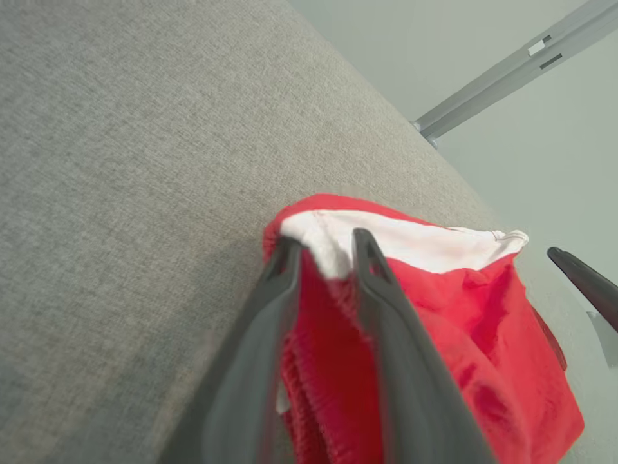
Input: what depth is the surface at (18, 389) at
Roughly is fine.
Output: 0.09m
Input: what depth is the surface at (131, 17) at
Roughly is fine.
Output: 0.15m
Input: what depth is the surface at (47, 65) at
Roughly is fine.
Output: 0.12m
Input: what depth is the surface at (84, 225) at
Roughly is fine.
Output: 0.11m
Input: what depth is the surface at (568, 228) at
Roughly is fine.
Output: 0.75m
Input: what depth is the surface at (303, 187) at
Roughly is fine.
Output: 0.18m
